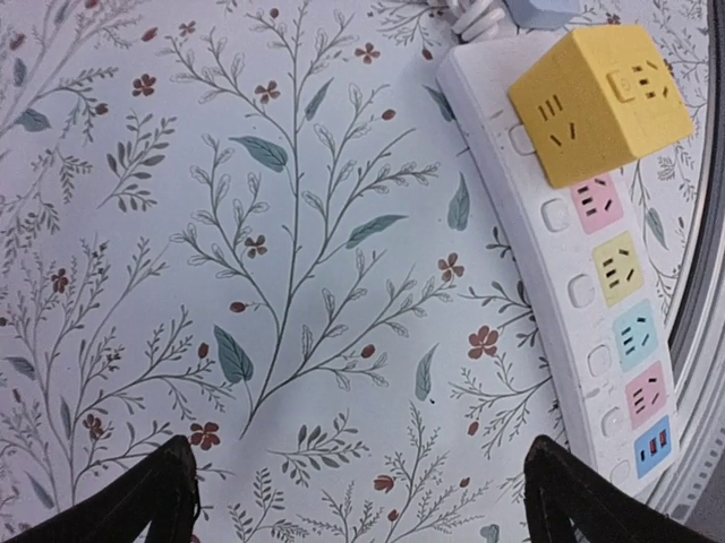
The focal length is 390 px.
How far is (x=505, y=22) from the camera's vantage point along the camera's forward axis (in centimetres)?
21.2

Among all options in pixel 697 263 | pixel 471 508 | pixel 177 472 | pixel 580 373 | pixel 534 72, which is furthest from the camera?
pixel 697 263

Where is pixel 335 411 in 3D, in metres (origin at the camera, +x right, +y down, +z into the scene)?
(-0.012, 0.078, 0.196)

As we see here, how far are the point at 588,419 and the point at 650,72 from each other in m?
0.179

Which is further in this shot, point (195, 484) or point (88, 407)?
point (88, 407)

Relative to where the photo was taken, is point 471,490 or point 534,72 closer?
point 534,72

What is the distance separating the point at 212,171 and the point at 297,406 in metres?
0.134

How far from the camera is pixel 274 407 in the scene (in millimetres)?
193

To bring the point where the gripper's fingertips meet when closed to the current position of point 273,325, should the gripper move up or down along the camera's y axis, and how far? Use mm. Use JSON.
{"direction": "up", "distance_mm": 22}

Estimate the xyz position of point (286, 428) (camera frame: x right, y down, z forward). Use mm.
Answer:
(-39, 88, 193)

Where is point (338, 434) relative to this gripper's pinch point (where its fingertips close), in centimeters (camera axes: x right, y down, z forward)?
(-1.2, 3.9, 10.3)

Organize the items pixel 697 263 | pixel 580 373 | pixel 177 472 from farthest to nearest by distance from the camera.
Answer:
1. pixel 697 263
2. pixel 580 373
3. pixel 177 472

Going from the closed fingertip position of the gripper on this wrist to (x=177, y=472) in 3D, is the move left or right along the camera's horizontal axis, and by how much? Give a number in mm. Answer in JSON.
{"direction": "left", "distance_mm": 47}

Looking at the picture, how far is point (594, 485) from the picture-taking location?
0.064 meters

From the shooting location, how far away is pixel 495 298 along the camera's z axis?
205mm

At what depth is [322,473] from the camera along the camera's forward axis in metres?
0.194

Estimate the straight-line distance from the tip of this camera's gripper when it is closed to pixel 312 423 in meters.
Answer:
0.110

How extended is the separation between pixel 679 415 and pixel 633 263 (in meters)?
0.158

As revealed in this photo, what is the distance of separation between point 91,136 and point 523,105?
245mm

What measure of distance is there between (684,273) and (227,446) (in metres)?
0.333

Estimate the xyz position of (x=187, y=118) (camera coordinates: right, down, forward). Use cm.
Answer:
(-9.7, -8.3, 19.3)

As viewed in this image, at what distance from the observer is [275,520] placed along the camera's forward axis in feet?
0.625

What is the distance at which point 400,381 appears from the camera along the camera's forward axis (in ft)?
0.653

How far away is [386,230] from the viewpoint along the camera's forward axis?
0.658 ft

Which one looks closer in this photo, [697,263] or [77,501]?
[77,501]

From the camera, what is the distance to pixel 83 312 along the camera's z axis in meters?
0.185

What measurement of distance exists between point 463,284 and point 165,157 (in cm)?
17.9
